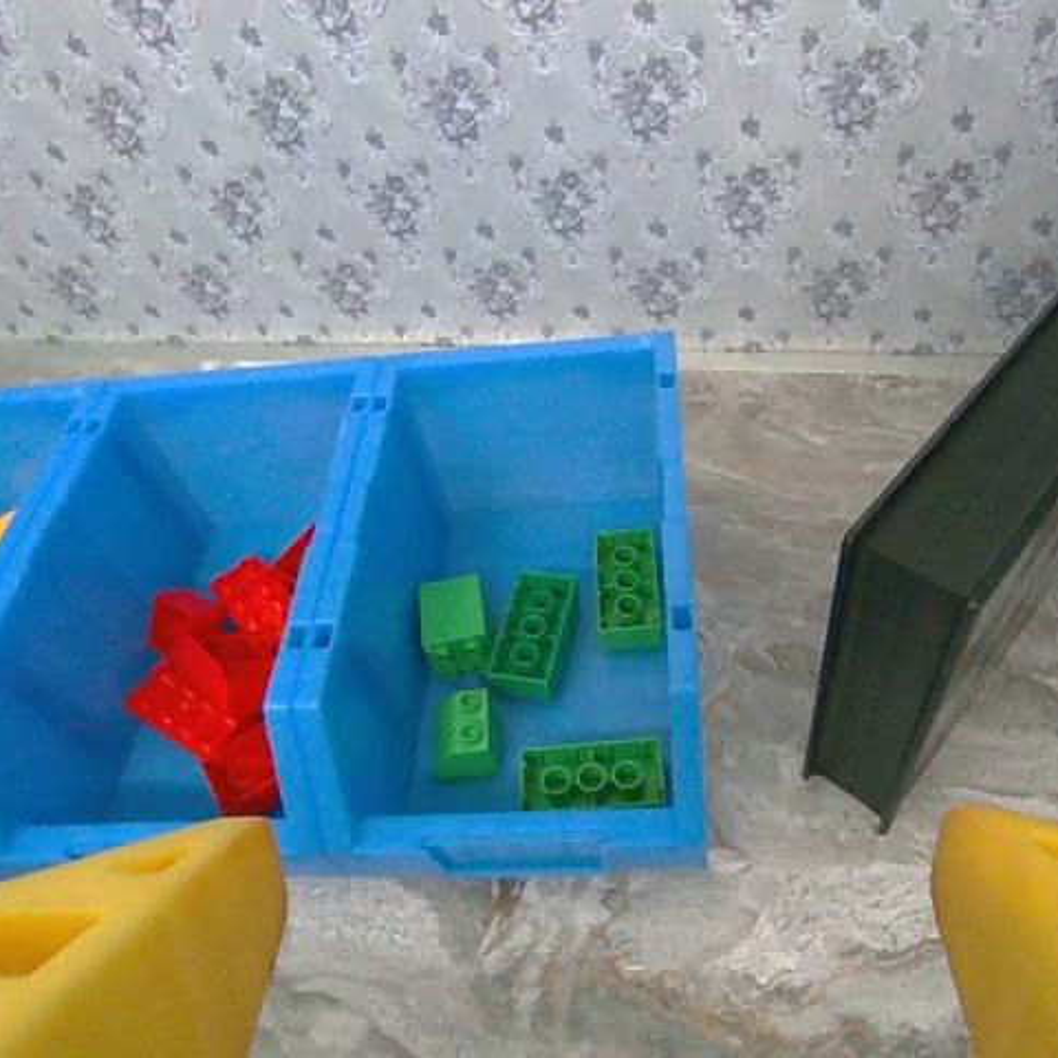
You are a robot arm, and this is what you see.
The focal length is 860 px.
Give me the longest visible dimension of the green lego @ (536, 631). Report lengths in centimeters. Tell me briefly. It's 6.9 centimetres long.
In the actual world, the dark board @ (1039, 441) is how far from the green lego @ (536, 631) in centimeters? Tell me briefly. About 25.5 centimetres, straight-line.
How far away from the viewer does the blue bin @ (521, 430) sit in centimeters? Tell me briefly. About 47.0 centimetres from the camera.
